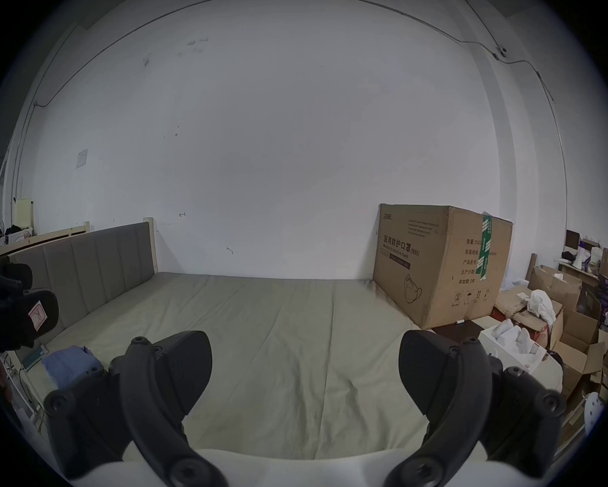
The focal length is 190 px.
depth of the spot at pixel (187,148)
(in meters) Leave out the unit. 0.990
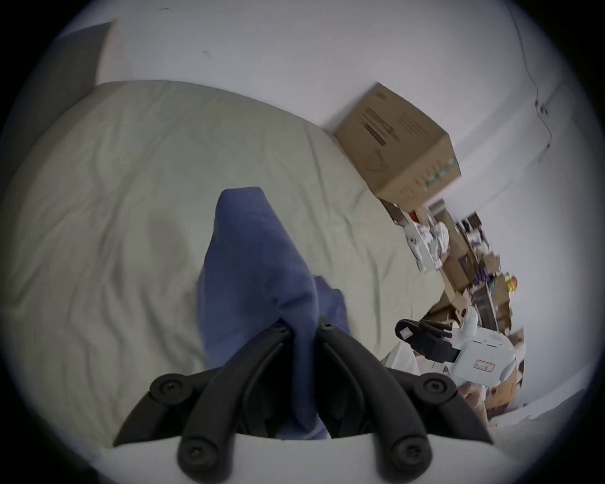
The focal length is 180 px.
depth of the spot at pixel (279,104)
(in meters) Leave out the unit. 0.814
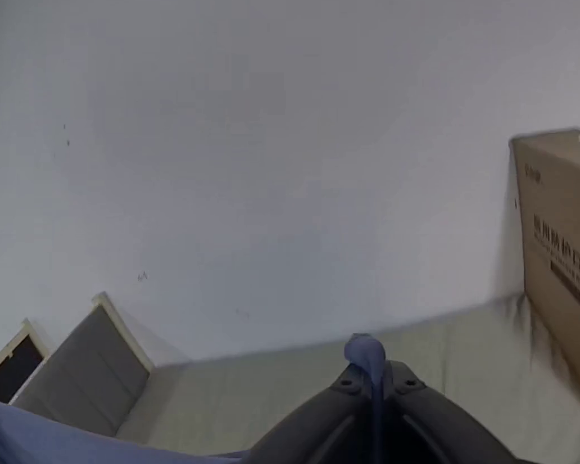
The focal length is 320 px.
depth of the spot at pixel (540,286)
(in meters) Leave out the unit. 0.668
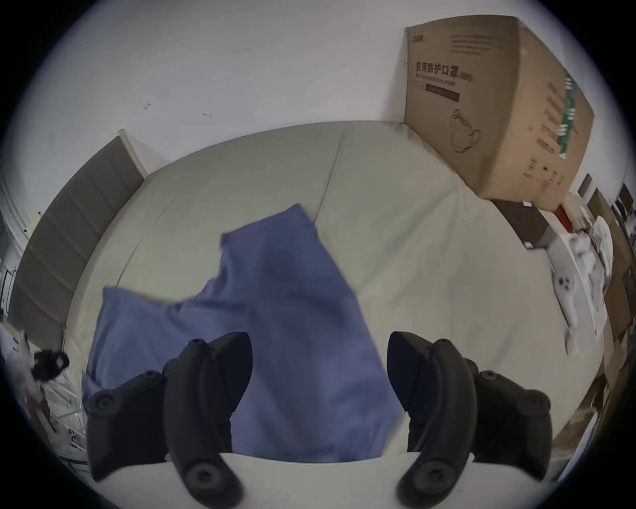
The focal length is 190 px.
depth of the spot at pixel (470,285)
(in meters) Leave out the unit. 0.220
